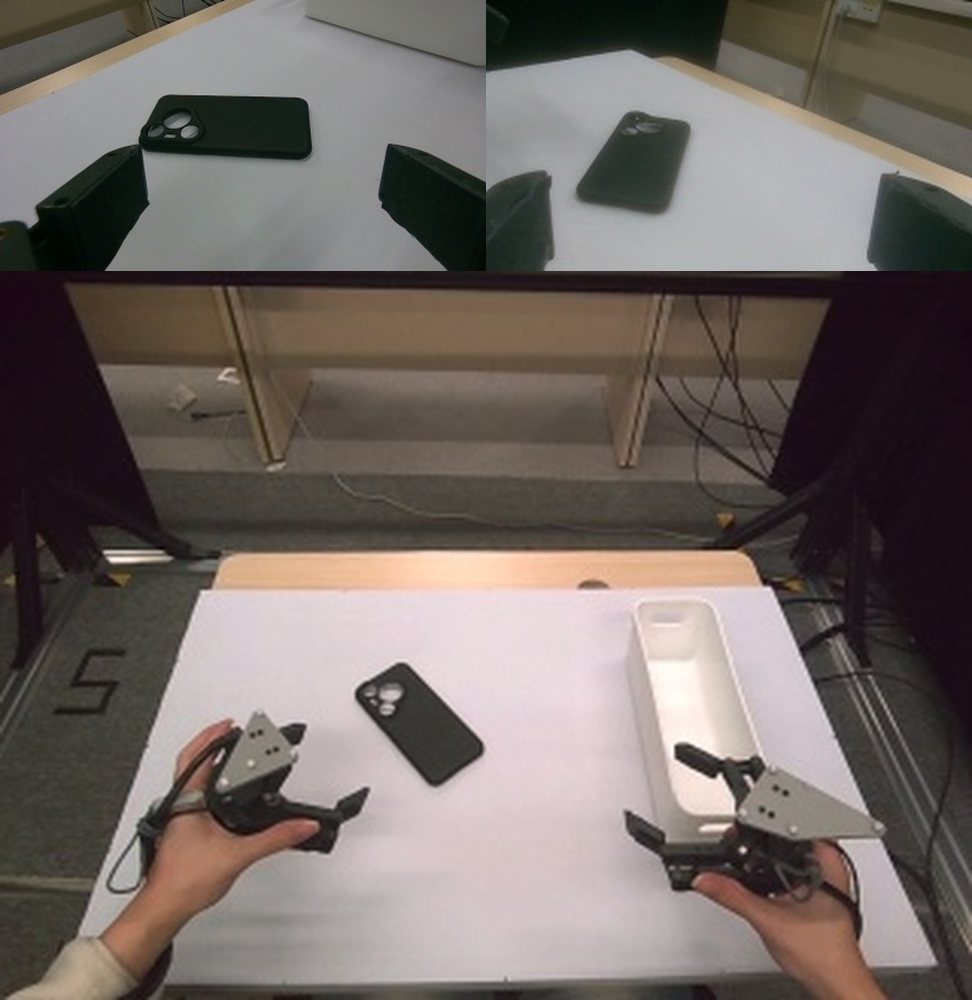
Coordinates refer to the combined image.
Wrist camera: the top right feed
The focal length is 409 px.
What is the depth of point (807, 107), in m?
1.860
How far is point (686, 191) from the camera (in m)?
0.360
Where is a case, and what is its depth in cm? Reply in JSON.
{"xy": [637, 159], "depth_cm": 38.2}
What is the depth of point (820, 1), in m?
1.653
